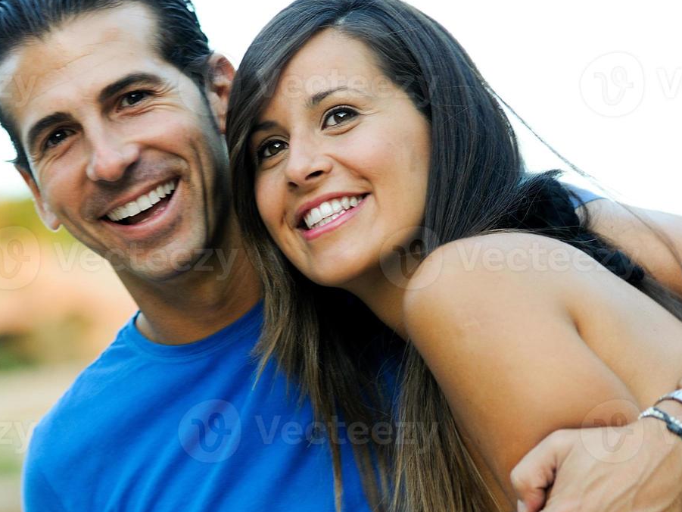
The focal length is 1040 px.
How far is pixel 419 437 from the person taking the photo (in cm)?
195

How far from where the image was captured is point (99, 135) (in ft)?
7.61

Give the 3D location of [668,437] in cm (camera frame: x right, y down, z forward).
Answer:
(49, 27, 159)

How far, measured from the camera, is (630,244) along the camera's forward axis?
2068 mm

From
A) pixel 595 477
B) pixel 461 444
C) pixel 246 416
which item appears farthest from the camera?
pixel 246 416

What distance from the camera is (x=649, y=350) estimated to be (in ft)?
5.67

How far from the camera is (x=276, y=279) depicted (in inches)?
88.7

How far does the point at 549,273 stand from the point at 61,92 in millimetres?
1223

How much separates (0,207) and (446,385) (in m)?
13.0

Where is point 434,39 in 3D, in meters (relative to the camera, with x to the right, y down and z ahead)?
(0.19, -0.44, 2.12)

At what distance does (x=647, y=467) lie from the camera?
5.09 ft

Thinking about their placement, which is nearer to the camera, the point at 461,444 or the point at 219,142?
the point at 461,444

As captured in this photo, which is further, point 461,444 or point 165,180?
point 165,180

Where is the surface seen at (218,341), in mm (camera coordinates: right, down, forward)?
(-286, 201, 2401)

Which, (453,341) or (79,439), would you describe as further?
(79,439)

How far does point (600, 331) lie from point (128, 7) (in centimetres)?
142

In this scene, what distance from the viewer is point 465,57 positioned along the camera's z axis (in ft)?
7.13

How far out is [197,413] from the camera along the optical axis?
2.33 meters

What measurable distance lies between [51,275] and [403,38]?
11.7m

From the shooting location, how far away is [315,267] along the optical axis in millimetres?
2045

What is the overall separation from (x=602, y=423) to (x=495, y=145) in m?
0.69

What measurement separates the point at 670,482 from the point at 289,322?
0.92 meters

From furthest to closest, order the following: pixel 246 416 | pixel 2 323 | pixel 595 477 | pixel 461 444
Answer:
pixel 2 323 → pixel 246 416 → pixel 461 444 → pixel 595 477
